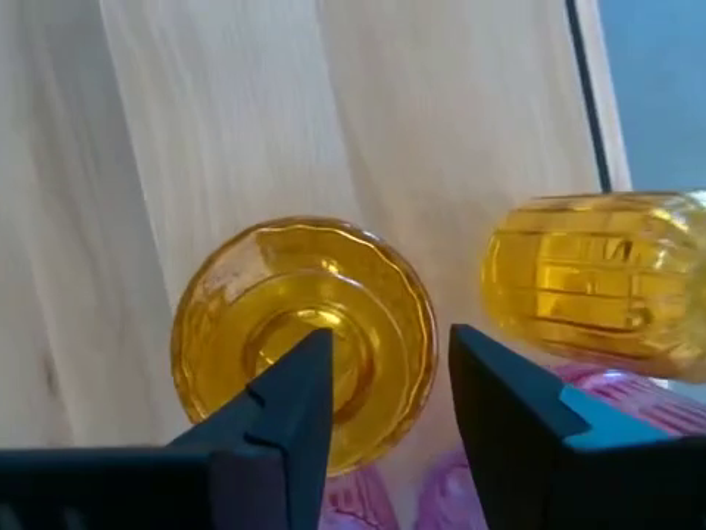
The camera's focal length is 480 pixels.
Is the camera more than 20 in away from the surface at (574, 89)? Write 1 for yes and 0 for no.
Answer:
0
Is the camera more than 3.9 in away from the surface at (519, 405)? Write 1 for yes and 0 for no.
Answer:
0
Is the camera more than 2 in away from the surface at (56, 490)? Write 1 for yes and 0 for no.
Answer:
0
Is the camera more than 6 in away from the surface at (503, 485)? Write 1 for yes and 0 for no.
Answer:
0
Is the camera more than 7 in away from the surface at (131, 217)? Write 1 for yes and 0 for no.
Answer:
1
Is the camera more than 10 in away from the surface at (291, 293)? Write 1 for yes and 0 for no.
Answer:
0
